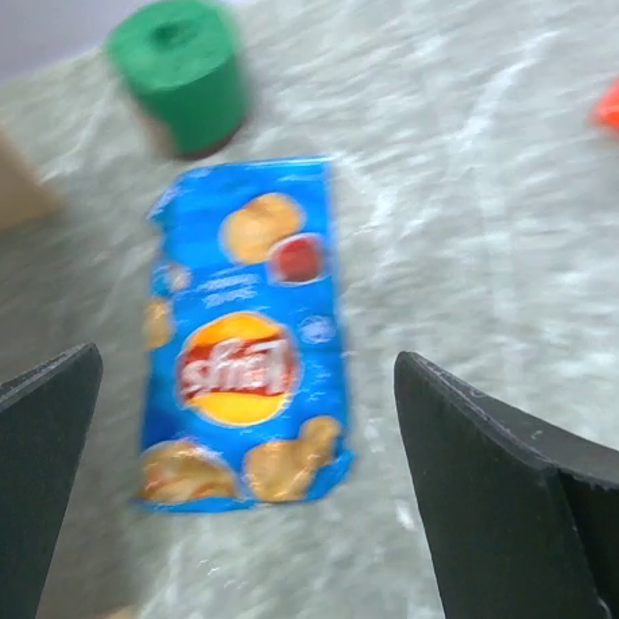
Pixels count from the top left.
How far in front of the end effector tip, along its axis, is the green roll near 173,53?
37.5 cm

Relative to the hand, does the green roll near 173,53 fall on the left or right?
left

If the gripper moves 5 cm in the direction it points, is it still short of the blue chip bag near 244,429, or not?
yes

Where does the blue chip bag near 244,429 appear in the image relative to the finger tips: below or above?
below

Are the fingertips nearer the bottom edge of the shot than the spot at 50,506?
no

